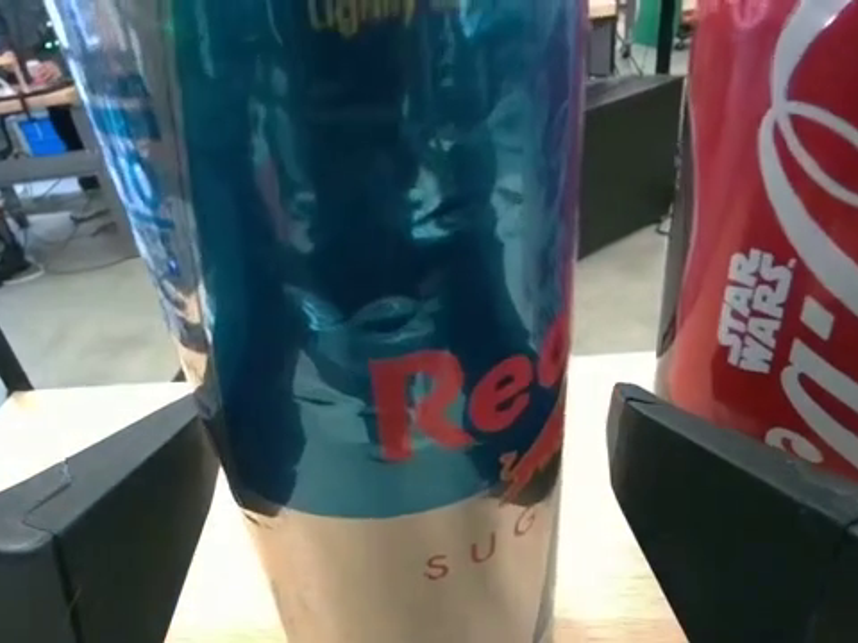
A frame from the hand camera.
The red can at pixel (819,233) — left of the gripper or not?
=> nope
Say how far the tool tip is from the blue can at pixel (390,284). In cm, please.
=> approx. 5.6 cm
